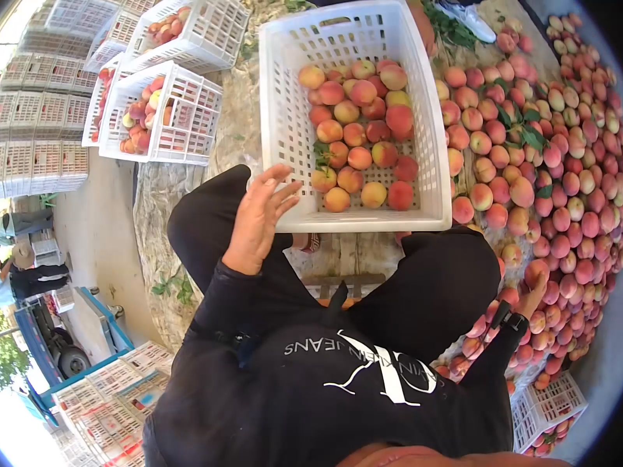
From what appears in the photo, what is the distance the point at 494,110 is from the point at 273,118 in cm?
65.5

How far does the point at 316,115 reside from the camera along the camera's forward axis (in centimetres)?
63.3

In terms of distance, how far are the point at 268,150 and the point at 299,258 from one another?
42.5 centimetres

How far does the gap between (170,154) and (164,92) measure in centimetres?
21.3

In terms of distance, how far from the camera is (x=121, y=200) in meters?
1.084

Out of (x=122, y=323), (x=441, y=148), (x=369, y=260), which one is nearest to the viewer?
(x=441, y=148)

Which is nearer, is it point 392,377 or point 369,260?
point 392,377

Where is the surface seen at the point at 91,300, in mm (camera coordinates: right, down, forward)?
(-1589, 502, 1126)

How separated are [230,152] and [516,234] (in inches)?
39.73

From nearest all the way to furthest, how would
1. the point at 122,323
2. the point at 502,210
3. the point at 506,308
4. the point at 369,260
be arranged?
the point at 506,308
the point at 502,210
the point at 369,260
the point at 122,323

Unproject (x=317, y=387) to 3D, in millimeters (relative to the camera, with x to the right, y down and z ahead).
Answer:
(8, 150, 198)

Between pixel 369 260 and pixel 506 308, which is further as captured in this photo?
pixel 369 260

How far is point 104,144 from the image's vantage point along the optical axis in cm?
69.3

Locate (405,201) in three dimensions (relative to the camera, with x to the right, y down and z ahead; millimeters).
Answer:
(252, -83, 598)

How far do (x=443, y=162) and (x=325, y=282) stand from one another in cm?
51.9

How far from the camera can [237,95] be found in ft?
2.531

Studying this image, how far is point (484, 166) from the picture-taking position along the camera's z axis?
522 millimetres

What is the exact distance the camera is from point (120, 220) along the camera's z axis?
1109 millimetres

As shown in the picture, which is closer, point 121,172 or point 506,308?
point 506,308

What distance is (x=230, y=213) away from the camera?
0.362 meters

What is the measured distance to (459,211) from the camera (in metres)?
0.565

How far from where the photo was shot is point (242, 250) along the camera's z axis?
31.8 cm

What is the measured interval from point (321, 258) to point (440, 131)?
537 mm
